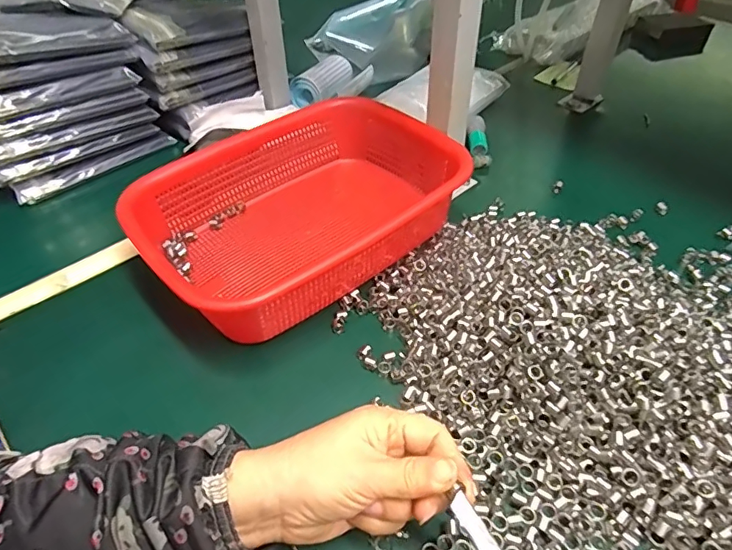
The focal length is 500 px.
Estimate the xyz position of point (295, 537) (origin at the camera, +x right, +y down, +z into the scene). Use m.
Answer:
(-0.038, 0.139, 0.266)

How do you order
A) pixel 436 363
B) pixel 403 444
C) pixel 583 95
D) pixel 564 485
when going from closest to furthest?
pixel 403 444 < pixel 564 485 < pixel 436 363 < pixel 583 95

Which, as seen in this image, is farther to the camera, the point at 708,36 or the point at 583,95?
the point at 708,36

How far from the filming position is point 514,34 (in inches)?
33.23

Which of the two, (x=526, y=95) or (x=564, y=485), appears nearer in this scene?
(x=564, y=485)

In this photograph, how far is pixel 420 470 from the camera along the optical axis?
255 mm

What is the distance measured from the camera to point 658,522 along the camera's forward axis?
29.6 centimetres

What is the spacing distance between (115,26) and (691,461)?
2.283 ft

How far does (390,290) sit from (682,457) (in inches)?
9.33

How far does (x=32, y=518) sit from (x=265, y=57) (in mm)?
585

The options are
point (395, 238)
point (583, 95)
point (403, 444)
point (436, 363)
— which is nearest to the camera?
point (403, 444)

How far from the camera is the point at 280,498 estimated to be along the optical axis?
252 millimetres

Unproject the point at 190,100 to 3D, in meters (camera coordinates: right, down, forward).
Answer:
(-0.227, -0.226, 0.649)

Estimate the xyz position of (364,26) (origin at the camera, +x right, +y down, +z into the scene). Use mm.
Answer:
(-3, -397, 799)

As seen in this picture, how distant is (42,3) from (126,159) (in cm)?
19.5

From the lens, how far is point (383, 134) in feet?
1.806

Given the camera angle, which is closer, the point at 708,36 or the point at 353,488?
the point at 353,488

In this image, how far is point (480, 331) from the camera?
14.83 inches

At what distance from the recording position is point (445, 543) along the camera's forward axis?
0.960 feet

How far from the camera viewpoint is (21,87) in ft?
1.751

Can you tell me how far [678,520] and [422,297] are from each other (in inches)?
8.72

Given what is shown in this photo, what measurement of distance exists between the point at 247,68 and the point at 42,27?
236 mm

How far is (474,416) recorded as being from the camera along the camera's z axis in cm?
34.7
